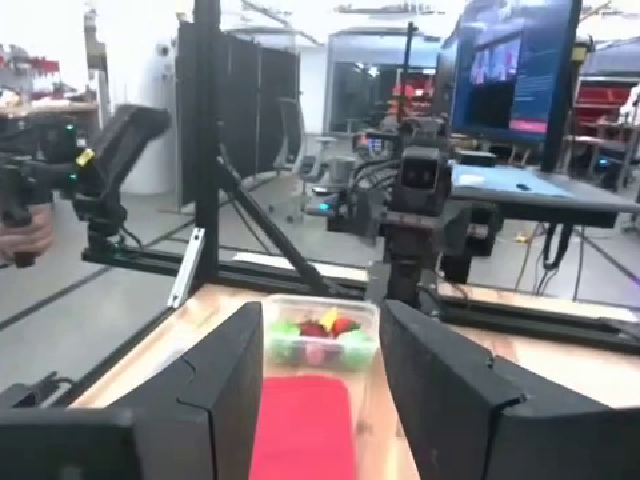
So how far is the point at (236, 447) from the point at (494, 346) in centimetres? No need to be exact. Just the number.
69
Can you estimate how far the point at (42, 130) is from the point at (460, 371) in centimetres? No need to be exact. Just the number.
71
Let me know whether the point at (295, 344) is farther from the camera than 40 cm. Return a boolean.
True
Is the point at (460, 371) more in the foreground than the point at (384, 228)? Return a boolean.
True
